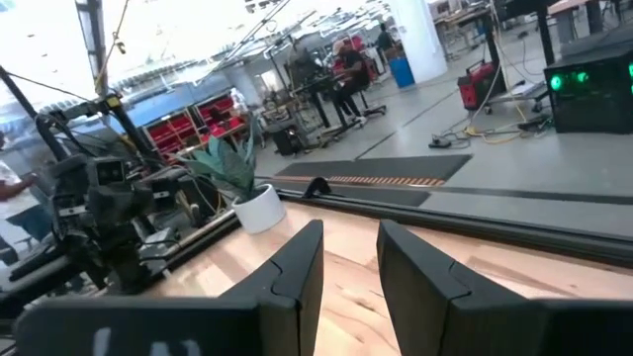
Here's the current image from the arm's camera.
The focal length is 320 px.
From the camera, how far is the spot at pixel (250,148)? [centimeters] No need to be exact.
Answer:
75 centimeters
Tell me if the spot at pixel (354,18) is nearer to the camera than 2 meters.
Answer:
no
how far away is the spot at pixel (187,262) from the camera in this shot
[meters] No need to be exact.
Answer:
0.70 meters
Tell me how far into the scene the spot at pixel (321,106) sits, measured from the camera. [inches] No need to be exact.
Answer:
184 inches
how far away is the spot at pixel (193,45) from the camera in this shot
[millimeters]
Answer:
4456 millimeters
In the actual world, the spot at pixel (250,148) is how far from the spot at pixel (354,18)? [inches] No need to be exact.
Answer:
191 inches
